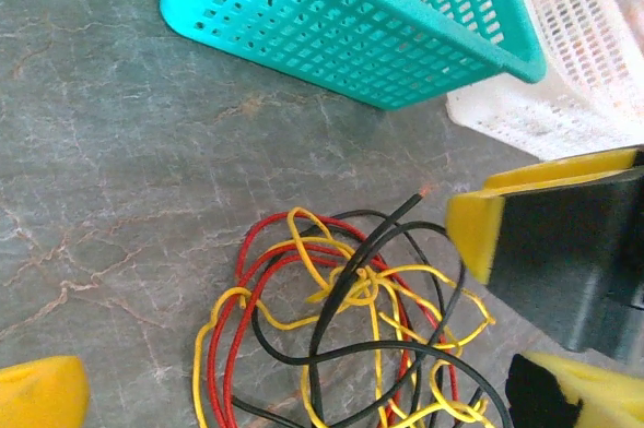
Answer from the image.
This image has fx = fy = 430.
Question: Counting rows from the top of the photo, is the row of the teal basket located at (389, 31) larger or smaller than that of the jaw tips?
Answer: smaller

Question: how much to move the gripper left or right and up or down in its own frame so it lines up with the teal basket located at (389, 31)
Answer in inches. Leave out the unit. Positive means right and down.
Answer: (2.0, -2.4)

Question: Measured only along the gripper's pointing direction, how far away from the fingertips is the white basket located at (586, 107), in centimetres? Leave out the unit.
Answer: 25.9

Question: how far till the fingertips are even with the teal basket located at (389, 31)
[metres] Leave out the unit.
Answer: 0.188

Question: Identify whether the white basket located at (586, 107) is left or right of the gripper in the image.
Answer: right

